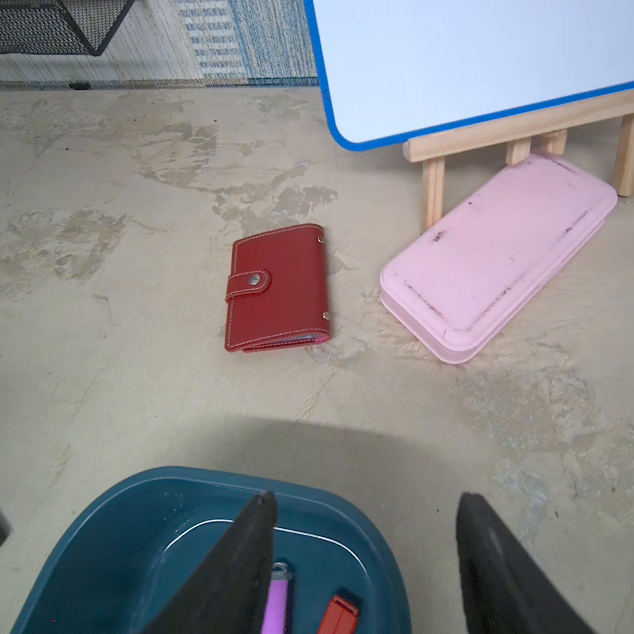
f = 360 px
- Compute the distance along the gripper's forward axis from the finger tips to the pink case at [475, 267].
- About 19.0 cm along the axis.
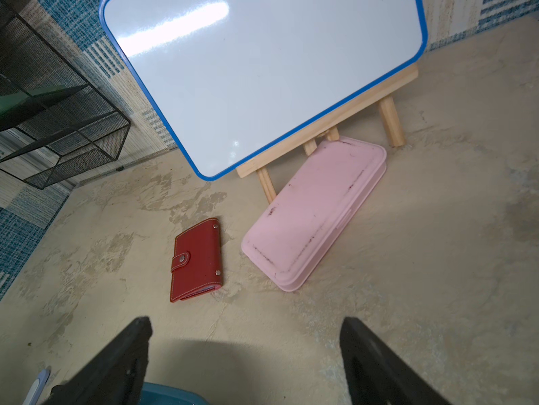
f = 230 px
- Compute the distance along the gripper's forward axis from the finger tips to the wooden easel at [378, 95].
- About 21.7 cm along the axis.
